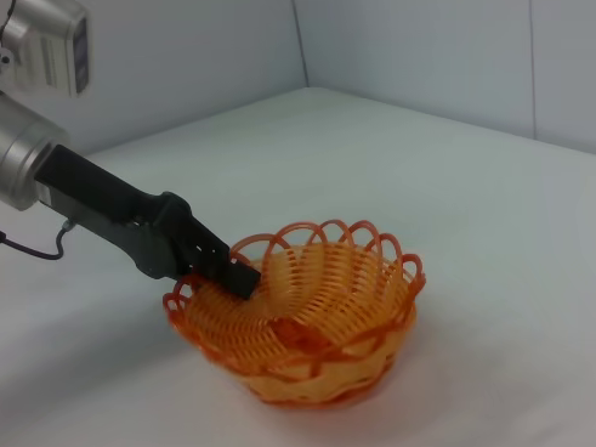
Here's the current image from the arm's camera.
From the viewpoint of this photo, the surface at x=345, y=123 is 80.4 centimeters away.
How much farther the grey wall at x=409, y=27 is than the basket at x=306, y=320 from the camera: 33.9 centimeters.
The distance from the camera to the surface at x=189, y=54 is 90.5 centimeters.
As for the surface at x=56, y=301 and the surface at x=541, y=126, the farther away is the surface at x=541, y=126.
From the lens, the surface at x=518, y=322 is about 40.5 centimeters away.
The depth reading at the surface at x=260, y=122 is 87.3 centimeters.
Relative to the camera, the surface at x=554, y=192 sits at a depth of 54.8 centimeters.
